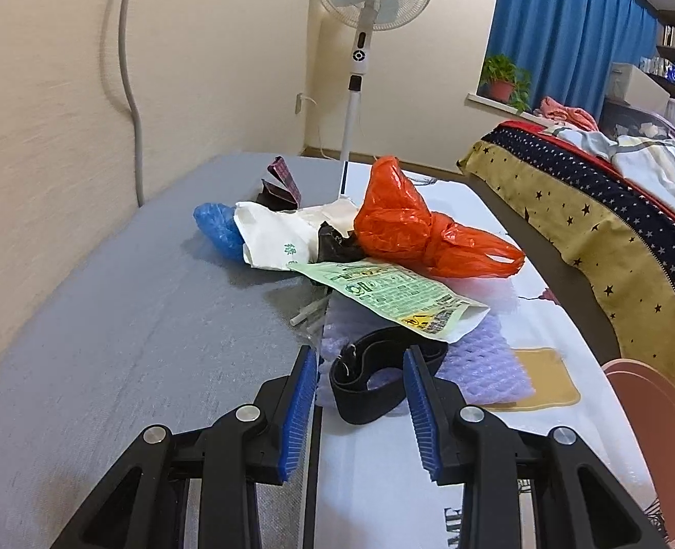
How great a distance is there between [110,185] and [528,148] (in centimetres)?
91.6

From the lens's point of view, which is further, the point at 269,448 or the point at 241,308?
the point at 241,308

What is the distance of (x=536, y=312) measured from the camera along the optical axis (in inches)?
10.11

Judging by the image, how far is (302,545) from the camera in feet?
0.340

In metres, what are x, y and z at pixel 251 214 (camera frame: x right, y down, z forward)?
(-0.070, -0.048, 0.249)

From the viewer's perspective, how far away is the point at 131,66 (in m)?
0.224

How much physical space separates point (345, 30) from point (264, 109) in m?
0.803

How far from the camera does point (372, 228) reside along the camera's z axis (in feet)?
0.830

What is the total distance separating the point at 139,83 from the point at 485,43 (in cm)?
151.3

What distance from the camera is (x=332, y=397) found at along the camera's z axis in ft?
0.574

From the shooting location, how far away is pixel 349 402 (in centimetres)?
14.3

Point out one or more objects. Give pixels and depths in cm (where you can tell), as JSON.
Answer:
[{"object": "black band", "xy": [377, 382]}, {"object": "pink bin", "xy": [664, 454]}, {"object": "low table", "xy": [104, 351], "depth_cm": 16.7}, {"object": "green printed packet", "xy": [392, 300], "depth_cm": 19.3}, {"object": "white paper bag", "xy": [274, 238], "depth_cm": 25.3}, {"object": "orange plastic bag", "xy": [413, 228], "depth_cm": 24.6}]

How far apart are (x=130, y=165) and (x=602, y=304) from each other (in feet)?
2.331

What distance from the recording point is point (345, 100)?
132.2cm

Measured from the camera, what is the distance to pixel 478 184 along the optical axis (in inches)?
39.39

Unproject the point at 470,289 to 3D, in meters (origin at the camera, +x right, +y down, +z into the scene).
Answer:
(0.119, 0.013, 0.268)

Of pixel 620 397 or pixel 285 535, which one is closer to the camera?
pixel 285 535

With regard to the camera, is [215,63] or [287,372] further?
[215,63]
